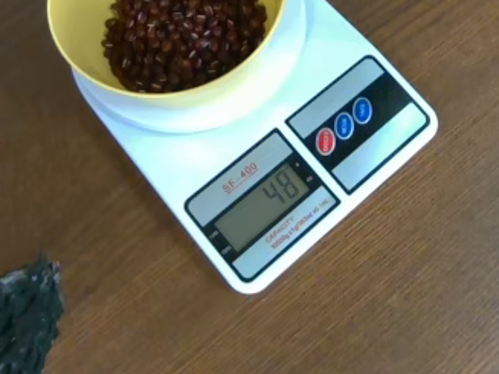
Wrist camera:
Prompt: Sideways distance, fingertips to the white scale @ column 263, row 179? Report lengths in m. A rough figure will do. Leave out the unit. Count right as positive.
Response: -0.02

Prompt: What's the approach distance from the fingertips to the white scale @ column 263, row 179? Report lengths in m. A rough figure will do. Leave out the unit.
Response: 0.16

